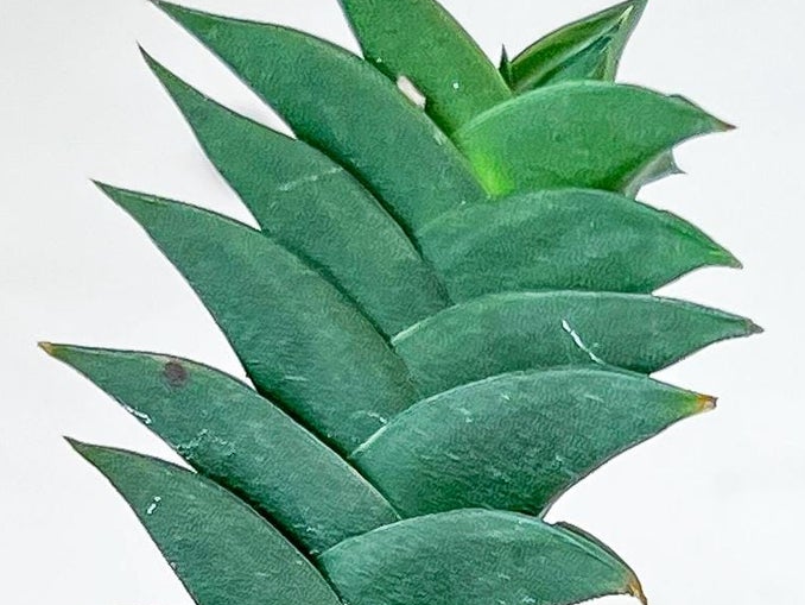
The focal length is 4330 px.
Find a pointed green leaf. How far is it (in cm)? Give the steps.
Position in the image: (563, 335)
Endpoints: (397, 347), (754, 322)
Apparent size = √((754 − 397)² + (347 − 322)²) = 358 px
Physical size ≈ 2.3 cm
Depth = focal length × physical size / apparent size = 4330 × 2.3 / 358 = 27.8 cm
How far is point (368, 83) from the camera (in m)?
0.276
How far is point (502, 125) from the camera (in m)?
0.278
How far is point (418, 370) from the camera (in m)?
0.282
